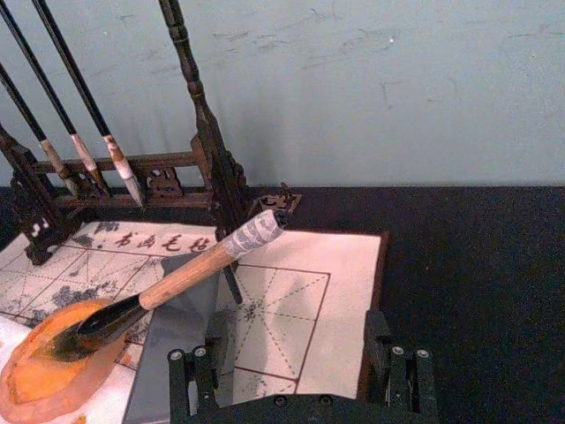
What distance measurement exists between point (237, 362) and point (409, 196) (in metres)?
0.24

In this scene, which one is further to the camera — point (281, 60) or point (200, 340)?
point (281, 60)

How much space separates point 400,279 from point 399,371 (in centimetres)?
16.7

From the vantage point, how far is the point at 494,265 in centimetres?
27.6

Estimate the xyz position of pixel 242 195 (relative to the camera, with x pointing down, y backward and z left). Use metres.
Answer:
(-0.017, -0.358, 0.039)

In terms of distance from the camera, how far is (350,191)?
403 mm

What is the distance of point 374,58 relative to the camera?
12.75 inches

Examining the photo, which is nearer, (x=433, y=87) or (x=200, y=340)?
(x=200, y=340)

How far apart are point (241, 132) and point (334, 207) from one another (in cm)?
14.5

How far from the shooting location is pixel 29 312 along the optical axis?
0.35 m

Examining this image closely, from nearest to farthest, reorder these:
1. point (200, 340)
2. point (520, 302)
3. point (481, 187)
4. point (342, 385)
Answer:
point (200, 340) < point (342, 385) < point (520, 302) < point (481, 187)

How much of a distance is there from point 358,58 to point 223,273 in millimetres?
234

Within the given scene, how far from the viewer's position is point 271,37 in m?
0.34

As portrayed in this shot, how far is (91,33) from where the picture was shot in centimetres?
40.3

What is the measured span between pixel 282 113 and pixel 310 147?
0.05 meters

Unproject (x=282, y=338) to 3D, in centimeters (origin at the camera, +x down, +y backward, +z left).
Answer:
(9.6, -26.2, -0.1)

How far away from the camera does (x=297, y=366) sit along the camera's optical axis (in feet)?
0.80

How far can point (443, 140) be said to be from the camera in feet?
1.15

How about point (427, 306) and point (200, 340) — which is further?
point (427, 306)

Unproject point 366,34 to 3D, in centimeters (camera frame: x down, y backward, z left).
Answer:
(-16.1, -31.4, -7.8)

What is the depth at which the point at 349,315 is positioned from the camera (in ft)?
0.87

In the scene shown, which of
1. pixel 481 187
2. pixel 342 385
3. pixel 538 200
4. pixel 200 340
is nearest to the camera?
pixel 200 340

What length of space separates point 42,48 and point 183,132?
0.671ft
